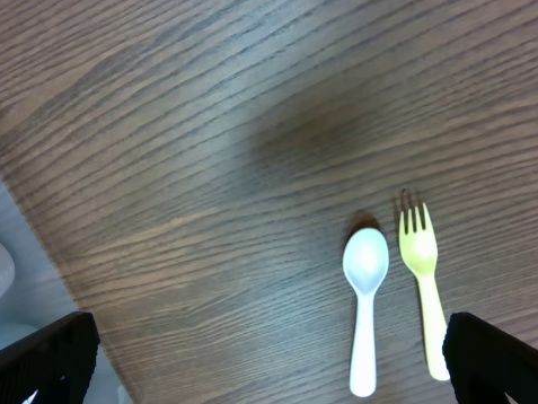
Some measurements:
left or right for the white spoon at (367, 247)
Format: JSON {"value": "right"}
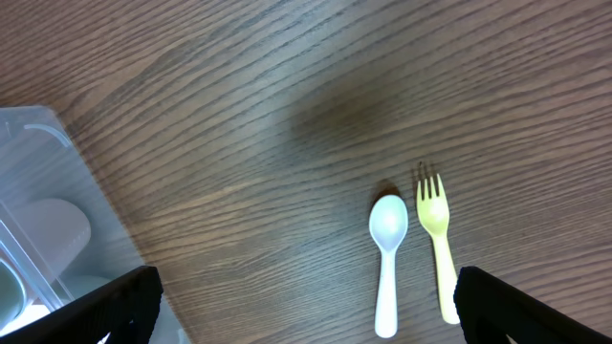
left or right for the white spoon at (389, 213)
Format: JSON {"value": "right"}
